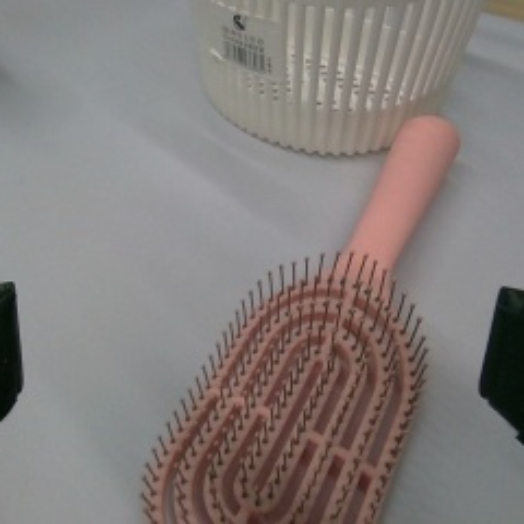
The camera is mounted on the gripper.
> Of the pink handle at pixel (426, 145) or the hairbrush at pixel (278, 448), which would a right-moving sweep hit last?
the pink handle
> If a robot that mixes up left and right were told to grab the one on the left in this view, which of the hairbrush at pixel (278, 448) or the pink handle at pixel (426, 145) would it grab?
the pink handle
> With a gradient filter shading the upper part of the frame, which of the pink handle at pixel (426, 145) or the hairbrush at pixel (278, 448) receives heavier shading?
the pink handle
